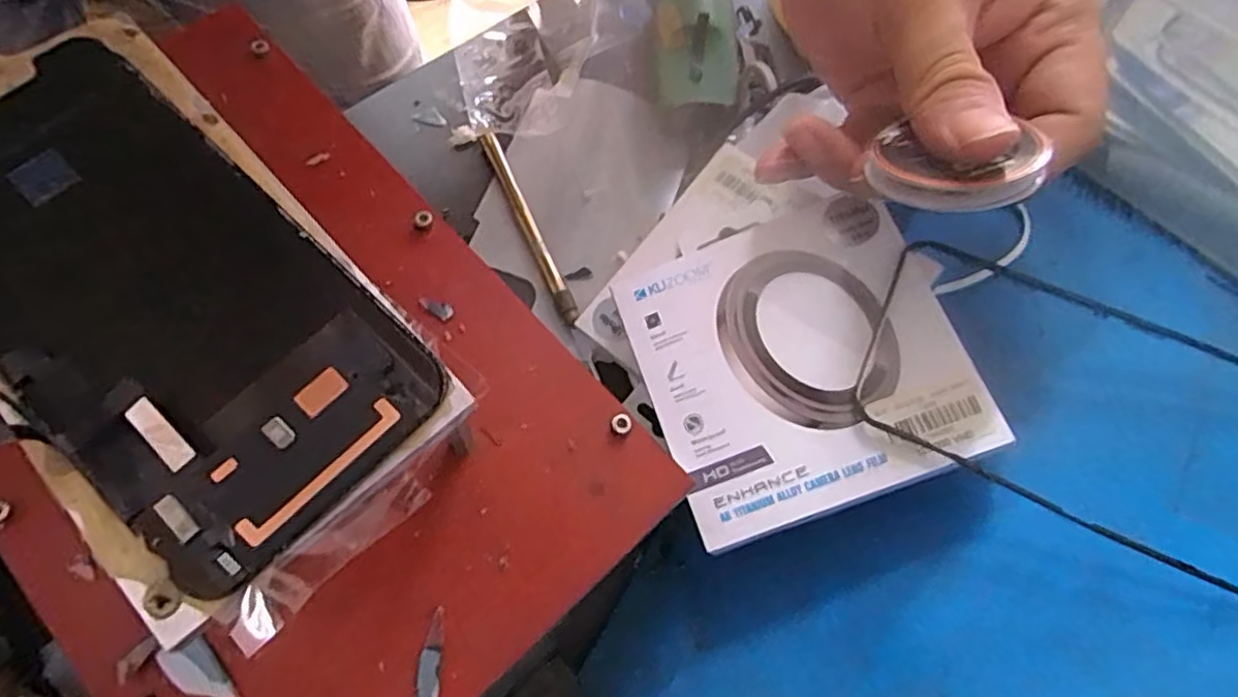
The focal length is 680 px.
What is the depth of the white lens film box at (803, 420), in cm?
23.9
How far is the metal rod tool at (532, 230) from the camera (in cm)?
33.1
